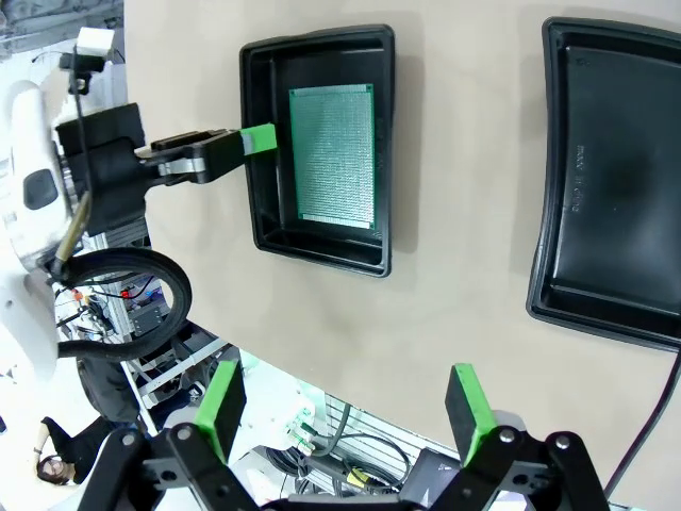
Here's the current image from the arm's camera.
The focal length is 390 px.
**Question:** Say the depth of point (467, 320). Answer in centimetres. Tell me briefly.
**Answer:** Along the camera's viewing axis, point (467, 320) is 29.9 centimetres out.

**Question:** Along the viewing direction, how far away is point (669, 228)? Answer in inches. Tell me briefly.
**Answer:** From the viewpoint of this photo, point (669, 228) is 7.0 inches away.

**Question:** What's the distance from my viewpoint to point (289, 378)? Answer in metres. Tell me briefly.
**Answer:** The camera sees point (289, 378) at a depth of 0.714 metres.

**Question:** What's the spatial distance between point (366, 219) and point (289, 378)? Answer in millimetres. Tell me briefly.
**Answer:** Point (289, 378) lies at a distance from point (366, 219) of about 489 millimetres.

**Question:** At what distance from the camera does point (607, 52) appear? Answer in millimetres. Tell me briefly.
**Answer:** Point (607, 52) is at a depth of 164 millimetres.

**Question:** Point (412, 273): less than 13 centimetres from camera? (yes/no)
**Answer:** no

